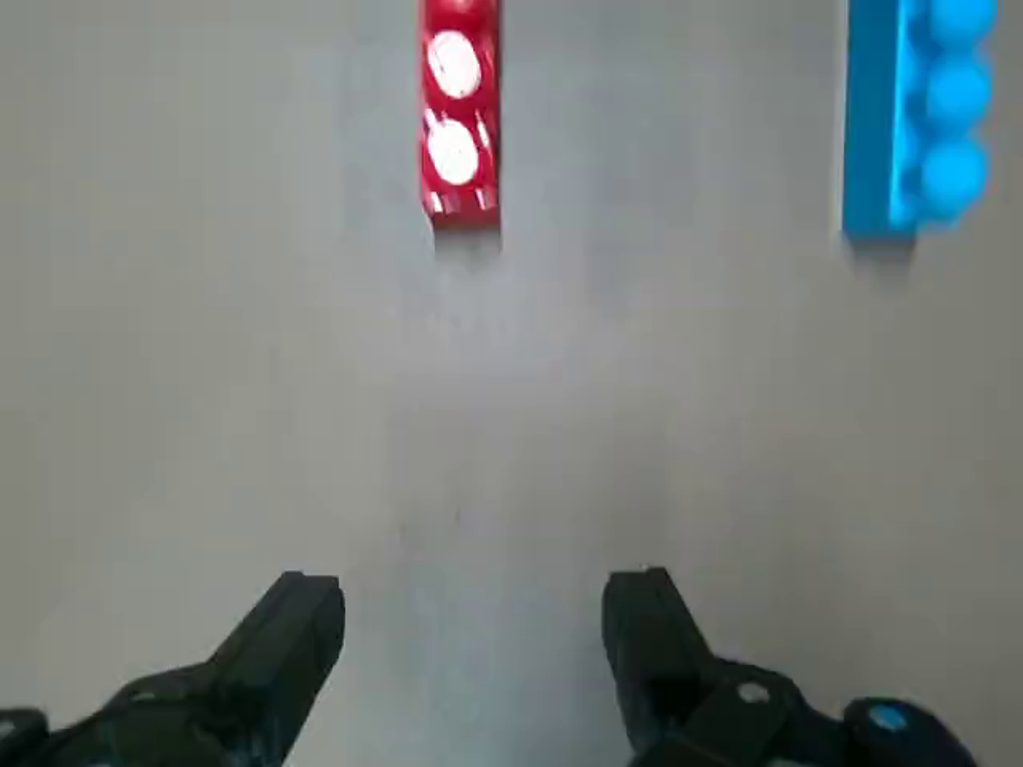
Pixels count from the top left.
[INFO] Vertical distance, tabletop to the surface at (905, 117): 35 mm
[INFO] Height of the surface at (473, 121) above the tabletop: 40 mm
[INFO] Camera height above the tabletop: 296 mm
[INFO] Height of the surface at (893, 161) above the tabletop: 33 mm
